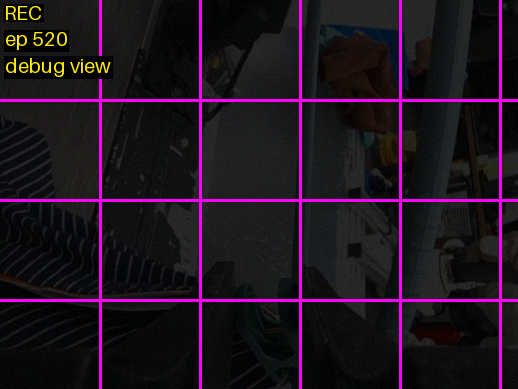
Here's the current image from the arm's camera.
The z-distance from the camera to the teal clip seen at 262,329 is 136mm.
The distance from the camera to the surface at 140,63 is 482mm.
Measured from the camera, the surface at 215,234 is 524mm away.
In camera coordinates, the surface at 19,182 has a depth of 295mm.
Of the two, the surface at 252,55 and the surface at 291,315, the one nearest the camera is the surface at 291,315.
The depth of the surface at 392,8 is 473mm.
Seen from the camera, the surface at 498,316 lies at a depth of 1102mm.
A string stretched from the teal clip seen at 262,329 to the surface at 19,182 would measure 226mm.
